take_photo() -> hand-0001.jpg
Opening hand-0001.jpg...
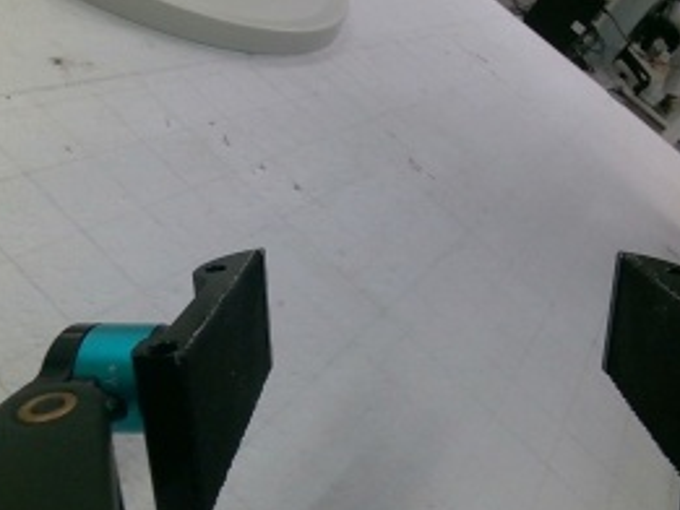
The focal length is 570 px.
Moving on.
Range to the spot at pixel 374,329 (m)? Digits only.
0.180
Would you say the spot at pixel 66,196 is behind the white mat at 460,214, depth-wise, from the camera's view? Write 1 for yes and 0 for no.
0
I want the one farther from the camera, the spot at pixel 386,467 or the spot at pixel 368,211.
spot at pixel 368,211
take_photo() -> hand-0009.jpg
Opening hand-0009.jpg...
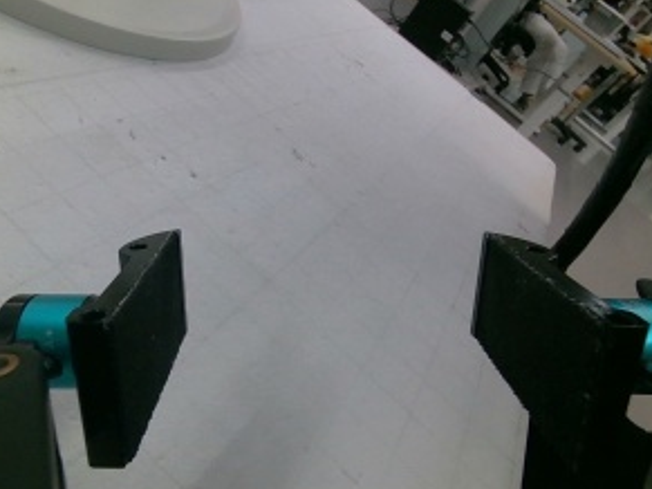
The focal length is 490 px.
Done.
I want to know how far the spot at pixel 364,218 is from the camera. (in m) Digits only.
0.259
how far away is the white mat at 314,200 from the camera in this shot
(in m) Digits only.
0.244
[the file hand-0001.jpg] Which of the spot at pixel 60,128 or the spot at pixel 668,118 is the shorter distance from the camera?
spot at pixel 60,128
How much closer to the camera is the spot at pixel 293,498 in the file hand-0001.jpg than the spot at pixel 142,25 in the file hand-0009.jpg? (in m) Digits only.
0.110
